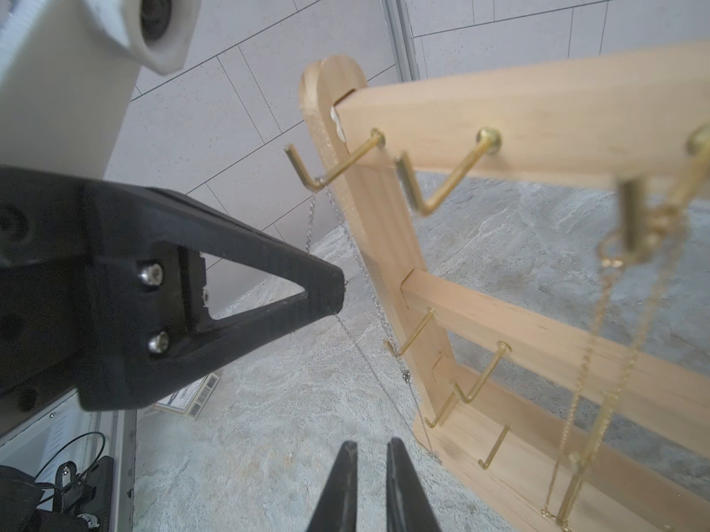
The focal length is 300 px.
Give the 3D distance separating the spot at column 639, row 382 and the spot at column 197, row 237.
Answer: About 15.5 centimetres apart.
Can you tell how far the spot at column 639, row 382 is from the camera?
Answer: About 9.5 centimetres from the camera.
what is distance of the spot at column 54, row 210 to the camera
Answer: It's roughly 8.5 centimetres from the lens.
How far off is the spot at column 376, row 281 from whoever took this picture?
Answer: Close to 16.3 centimetres.
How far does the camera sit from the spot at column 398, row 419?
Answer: Roughly 30.3 centimetres from the viewpoint.
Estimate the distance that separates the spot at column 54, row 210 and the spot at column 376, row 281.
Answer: approx 12.3 centimetres
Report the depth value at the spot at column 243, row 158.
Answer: 56.0 centimetres.
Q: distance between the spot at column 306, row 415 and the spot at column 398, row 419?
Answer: 11.5 centimetres
